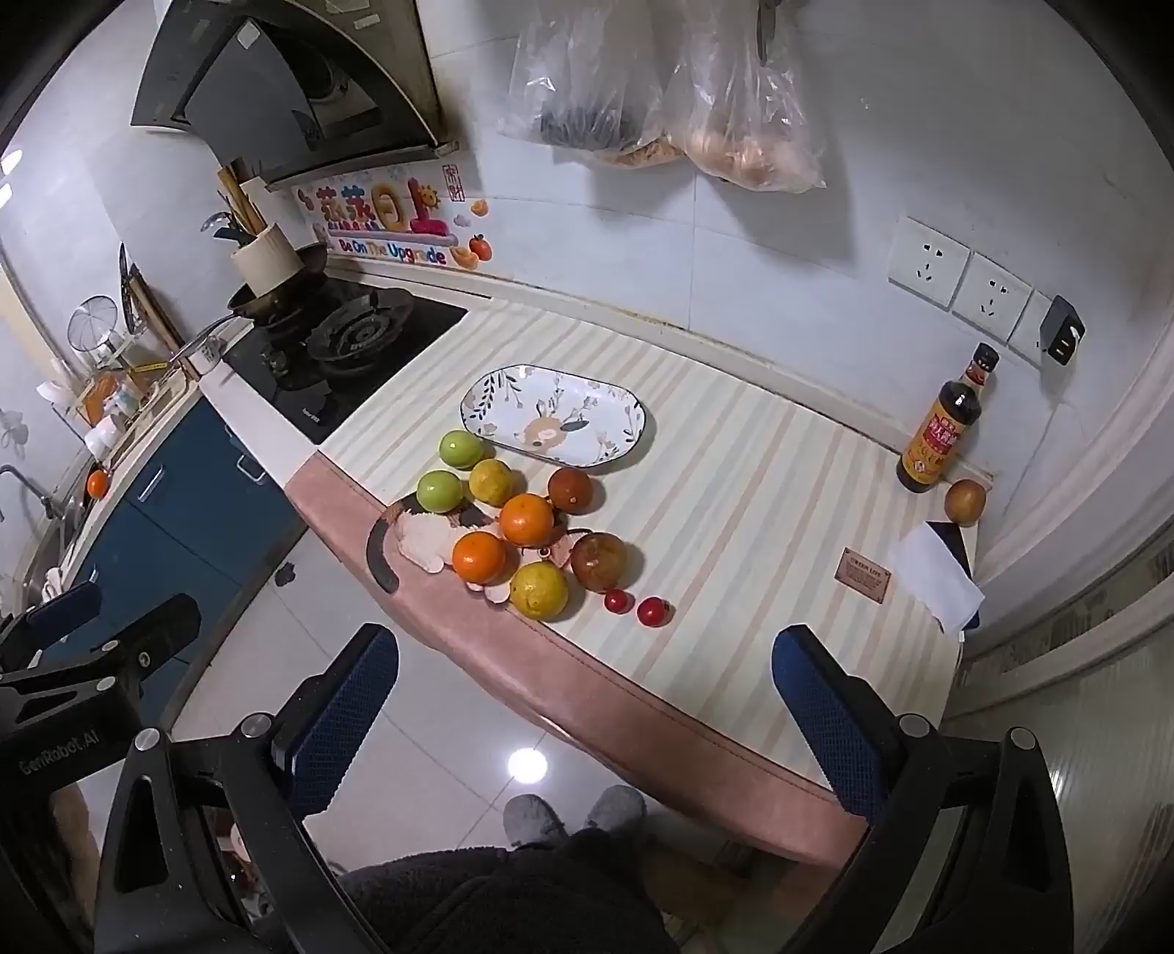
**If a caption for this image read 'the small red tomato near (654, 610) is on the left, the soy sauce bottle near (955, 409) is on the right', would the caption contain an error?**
No.

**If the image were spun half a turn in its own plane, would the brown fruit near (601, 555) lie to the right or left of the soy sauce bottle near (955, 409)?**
Right.

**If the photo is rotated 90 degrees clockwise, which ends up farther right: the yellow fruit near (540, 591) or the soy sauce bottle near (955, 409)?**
The soy sauce bottle.

